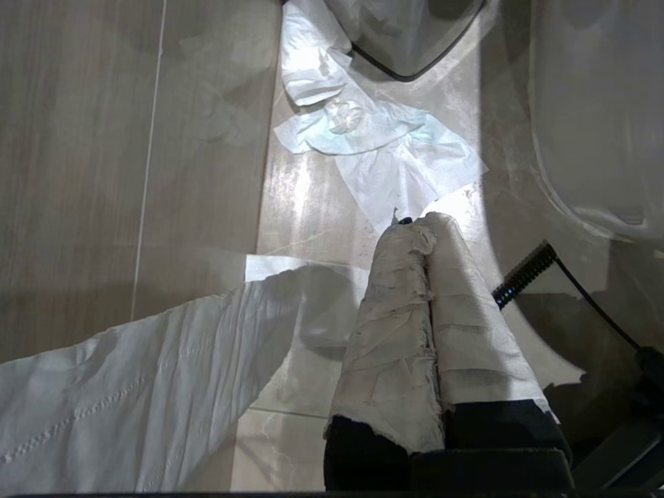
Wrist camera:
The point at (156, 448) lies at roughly 18.9cm from the camera.
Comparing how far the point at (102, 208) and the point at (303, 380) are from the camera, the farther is the point at (303, 380).
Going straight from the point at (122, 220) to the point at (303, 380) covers 36.7cm.
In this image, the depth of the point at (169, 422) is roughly 19.7cm.
